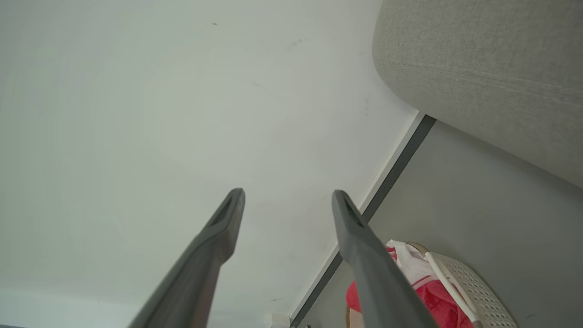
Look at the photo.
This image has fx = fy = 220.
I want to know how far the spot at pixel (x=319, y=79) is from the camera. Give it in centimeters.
About 51.8 cm

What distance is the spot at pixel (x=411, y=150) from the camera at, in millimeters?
About 646 mm

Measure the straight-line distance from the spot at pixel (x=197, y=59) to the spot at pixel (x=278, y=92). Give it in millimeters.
About 184 mm

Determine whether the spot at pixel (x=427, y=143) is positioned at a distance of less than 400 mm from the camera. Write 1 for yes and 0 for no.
0

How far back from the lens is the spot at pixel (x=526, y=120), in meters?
About 0.165 m

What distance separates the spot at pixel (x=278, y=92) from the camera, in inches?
About 20.6 in

